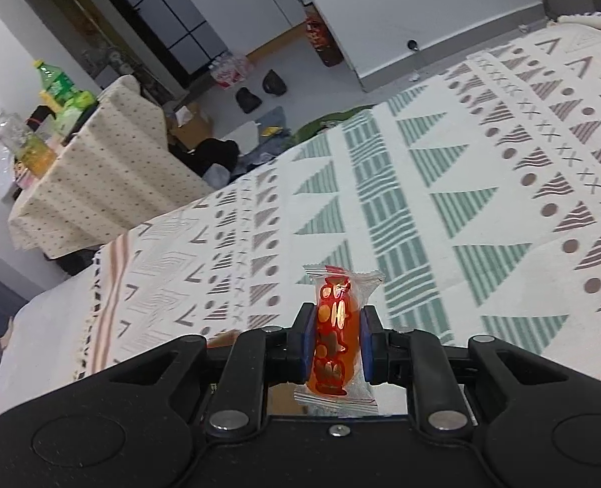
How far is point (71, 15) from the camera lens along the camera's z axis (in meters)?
2.280

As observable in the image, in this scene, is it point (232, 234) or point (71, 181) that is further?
point (71, 181)

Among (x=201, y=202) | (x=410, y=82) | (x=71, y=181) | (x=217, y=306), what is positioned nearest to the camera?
(x=217, y=306)

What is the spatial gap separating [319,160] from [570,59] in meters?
0.405

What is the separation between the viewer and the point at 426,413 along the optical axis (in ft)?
0.192

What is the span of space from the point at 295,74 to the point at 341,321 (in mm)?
2040

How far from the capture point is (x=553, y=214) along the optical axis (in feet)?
0.962

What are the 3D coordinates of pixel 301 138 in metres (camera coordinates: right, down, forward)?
(0.000, -0.431, 1.489)

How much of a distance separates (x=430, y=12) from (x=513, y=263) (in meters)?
1.306

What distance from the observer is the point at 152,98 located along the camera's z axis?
110.07 inches

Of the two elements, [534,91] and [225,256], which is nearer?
[534,91]

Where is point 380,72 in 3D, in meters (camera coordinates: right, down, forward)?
(0.317, -0.696, 1.378)

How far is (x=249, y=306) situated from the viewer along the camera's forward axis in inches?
18.22

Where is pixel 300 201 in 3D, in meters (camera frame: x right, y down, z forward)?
(-0.001, -0.061, 0.530)

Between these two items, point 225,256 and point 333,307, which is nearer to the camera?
point 333,307

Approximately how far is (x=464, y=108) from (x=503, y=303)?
11.17 inches

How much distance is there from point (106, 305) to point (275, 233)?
0.447m

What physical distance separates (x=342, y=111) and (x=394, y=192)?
45.06 inches

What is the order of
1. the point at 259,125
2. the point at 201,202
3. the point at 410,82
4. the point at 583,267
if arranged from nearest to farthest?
the point at 583,267, the point at 201,202, the point at 410,82, the point at 259,125

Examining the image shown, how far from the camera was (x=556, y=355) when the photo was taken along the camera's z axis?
0.230 meters

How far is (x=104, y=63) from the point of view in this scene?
8.058ft

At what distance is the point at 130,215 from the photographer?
89.3 cm

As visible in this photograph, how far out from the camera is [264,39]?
2.346 meters
